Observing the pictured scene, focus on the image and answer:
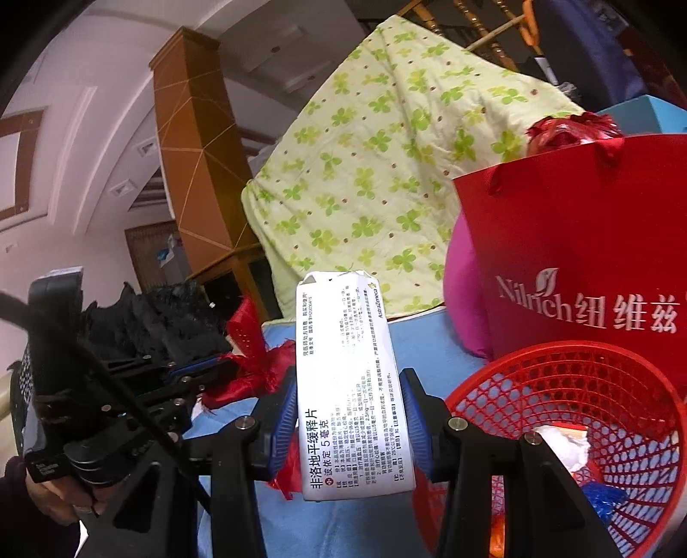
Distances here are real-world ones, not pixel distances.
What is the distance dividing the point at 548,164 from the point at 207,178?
1.36 metres

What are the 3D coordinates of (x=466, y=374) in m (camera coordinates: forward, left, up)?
(0.433, -0.217, -0.130)

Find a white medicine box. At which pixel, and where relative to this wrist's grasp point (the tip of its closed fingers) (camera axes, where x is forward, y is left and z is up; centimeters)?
[350,386], offset (-2.5, 0.0, 0.2)

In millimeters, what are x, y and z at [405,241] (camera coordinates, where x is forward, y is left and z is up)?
(1021, -235, 249)

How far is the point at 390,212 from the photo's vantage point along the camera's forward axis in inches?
40.84

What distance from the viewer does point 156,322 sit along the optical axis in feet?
2.44

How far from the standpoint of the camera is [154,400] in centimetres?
11.3

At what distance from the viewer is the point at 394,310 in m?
0.94

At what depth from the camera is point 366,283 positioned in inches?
5.14

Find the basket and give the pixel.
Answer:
[601,382]

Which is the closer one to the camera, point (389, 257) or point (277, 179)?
point (389, 257)

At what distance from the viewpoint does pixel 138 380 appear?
14.1cm

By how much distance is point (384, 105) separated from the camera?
2.985ft

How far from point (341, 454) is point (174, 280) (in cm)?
451.1

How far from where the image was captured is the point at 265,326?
108.0cm

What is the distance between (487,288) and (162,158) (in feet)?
5.74

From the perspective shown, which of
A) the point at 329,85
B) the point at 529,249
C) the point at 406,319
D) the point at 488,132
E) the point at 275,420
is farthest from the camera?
the point at 329,85

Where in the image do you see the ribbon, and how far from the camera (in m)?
(253, 365), 0.183 m

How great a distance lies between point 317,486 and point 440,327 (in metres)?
0.65

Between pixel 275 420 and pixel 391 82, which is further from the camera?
pixel 391 82
